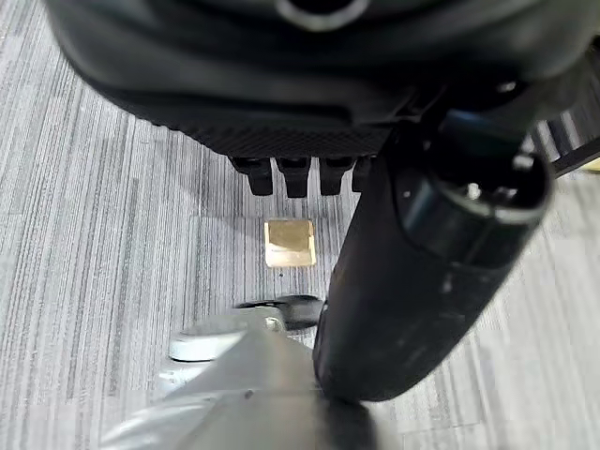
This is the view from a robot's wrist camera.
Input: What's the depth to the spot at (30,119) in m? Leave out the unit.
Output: 0.639
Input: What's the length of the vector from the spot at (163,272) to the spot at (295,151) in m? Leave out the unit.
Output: 0.615
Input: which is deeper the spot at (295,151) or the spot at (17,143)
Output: spot at (17,143)
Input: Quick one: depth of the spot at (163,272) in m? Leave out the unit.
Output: 0.604
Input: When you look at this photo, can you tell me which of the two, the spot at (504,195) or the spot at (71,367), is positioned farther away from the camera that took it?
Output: spot at (71,367)
